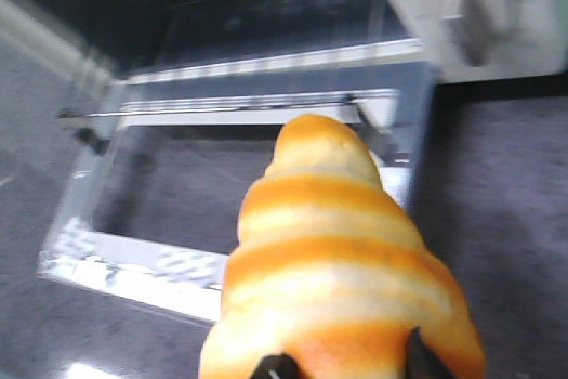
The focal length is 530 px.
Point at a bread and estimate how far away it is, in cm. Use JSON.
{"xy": [333, 275], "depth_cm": 10.9}
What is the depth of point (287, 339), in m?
0.104
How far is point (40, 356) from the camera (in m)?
0.410
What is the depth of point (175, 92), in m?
0.385
